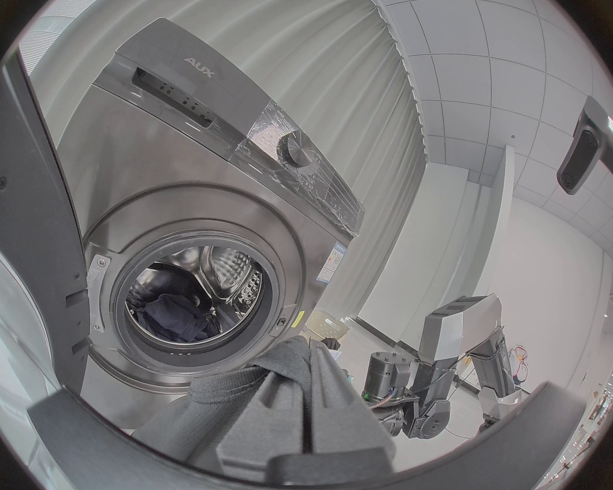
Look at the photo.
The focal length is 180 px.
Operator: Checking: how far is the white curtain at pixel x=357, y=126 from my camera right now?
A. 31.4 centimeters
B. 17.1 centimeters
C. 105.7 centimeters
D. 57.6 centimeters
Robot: C
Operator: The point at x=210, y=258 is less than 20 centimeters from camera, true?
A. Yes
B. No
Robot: B
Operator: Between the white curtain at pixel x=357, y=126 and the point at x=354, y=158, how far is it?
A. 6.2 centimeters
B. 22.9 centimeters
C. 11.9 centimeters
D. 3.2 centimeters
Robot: B
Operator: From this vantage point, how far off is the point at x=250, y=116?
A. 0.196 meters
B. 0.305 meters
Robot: A
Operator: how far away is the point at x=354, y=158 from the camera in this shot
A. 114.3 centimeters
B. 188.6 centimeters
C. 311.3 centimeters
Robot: A
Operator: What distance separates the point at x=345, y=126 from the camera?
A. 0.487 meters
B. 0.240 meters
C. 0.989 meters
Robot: C
